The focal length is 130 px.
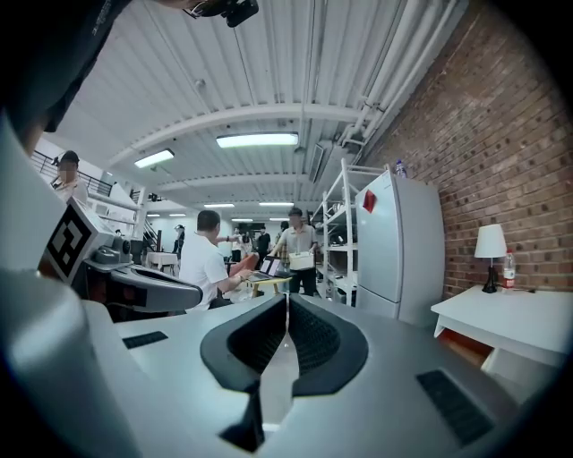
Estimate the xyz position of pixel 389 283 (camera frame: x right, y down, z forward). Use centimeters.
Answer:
(62.8, 34.3, 69.1)

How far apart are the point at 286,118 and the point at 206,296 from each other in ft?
7.577

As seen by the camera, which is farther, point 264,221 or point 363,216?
point 264,221

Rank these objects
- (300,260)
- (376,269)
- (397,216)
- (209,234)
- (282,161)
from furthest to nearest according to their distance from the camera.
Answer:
(282,161) → (300,260) → (209,234) → (376,269) → (397,216)

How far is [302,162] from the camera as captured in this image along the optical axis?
9.125 feet

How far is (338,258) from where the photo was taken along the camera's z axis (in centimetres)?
277.7

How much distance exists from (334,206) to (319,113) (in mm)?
1241

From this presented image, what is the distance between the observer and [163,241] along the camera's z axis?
12.675ft

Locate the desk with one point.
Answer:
(515,324)

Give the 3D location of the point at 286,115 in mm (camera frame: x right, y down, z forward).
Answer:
(-35, -1424, 1422)

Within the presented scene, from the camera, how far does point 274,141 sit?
5.554 feet

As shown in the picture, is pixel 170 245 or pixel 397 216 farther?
pixel 170 245

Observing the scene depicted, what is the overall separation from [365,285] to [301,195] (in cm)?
369.8

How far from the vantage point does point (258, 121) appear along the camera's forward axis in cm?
167.9

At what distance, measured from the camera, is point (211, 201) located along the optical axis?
4250 mm

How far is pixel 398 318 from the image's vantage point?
60.0 centimetres

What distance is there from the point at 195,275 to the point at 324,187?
3668 mm

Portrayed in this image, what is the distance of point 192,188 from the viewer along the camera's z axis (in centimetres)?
352.4
